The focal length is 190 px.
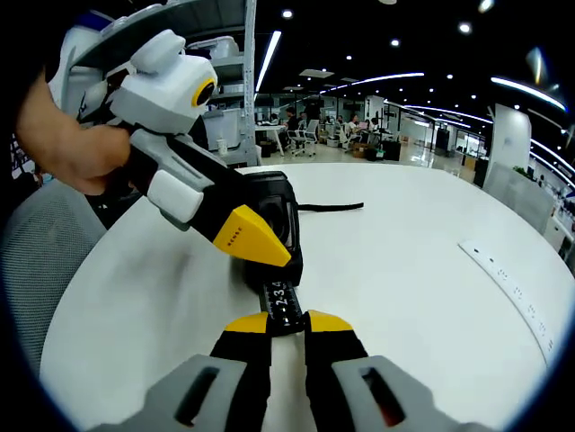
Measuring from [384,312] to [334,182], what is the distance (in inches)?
12.30

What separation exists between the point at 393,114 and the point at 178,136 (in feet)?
21.711

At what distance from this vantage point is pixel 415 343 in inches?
3.90

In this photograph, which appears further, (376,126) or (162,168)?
(376,126)

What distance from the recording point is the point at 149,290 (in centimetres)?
14.2

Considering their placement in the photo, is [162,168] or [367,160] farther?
[367,160]

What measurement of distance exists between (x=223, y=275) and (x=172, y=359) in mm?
95

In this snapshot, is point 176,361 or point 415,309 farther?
point 415,309

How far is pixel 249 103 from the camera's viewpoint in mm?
790

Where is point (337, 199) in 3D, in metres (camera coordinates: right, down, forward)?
(0.080, -0.040, 0.318)

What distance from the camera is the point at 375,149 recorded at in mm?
3944

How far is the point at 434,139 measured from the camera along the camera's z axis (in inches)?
175.91

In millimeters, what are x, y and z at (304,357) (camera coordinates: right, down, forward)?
(9, 90, 103)

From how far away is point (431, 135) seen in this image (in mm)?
4491

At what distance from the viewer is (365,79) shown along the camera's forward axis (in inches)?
162.68

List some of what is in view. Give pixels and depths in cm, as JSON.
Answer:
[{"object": "blade", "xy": [280, 305], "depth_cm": 12.3}, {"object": "white table", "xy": [404, 261], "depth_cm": 17.9}]

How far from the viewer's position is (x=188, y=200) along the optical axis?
0.095 metres

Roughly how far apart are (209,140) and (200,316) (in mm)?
1138
